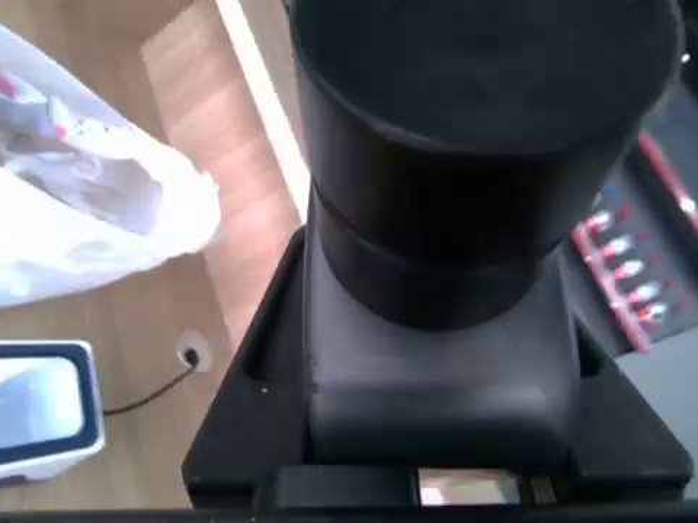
So which is further, the white barcode scanner at (3,407) or point (99,368)? Answer: point (99,368)
Depth estimate for point (64,84), please. Write numbers in words. Answer: forty-seven centimetres
How far away does point (202,285) sit from the point where this was shot? Write numbers in words. Answer: sixty-five centimetres
How far is point (220,474) from where the picture was taken? Write numbers in words. Answer: seven centimetres
From point (173,50), how far is the white barcode scanner at (3,407)? Write numbers in words. Answer: sixty-one centimetres
camera to point (85,452) distance pls
Write numbers in words. Answer: thirty-eight centimetres
depth check: point (452,366) vs point (173,50), which is farther Answer: point (173,50)
